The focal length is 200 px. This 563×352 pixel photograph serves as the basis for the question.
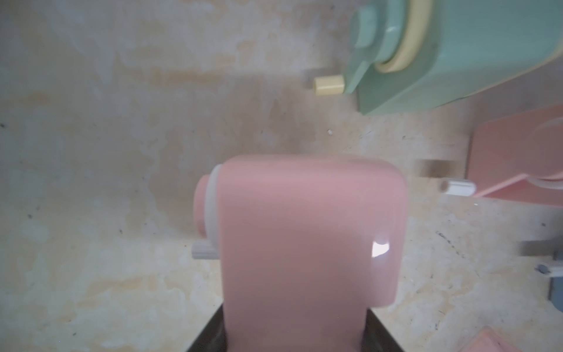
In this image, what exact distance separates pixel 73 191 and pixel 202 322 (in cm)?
12.3

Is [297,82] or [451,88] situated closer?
[451,88]

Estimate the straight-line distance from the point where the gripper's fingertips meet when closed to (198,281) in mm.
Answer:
85

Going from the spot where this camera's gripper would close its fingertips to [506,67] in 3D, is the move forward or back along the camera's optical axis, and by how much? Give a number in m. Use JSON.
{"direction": "back", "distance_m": 0.020}

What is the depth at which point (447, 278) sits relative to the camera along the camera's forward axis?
0.542ft

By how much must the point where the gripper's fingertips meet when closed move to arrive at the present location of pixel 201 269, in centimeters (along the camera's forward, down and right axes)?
(5.0, 0.7, -6.4)

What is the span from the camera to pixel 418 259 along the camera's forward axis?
161mm

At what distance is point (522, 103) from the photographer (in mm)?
158

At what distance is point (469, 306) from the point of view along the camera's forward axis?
17.0cm

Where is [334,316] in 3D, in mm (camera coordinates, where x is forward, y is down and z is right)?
(63, 39, 15)

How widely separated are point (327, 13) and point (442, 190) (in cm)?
14.2

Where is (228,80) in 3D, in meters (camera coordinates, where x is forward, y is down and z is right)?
(0.136, -0.068, -0.041)

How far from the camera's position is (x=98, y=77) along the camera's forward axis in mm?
128

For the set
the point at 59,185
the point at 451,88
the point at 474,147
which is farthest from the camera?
the point at 474,147

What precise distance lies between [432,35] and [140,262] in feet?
0.66

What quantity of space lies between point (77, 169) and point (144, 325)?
11.2 centimetres

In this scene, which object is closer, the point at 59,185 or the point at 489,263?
the point at 59,185

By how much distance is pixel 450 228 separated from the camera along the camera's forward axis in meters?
0.16

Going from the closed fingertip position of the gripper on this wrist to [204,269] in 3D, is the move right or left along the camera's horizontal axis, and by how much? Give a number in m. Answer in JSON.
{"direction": "left", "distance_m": 0.062}

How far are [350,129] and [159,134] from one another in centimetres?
13.5

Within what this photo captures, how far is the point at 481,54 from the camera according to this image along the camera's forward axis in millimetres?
72

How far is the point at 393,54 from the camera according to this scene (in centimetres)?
8.4

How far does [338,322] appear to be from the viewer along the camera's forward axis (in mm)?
64

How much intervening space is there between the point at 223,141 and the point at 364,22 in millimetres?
102

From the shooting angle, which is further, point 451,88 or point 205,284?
point 205,284

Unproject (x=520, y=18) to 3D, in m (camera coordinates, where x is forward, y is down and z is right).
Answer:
(0.071, -0.057, 0.084)

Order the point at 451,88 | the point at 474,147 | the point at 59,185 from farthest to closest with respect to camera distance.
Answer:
the point at 474,147 → the point at 59,185 → the point at 451,88
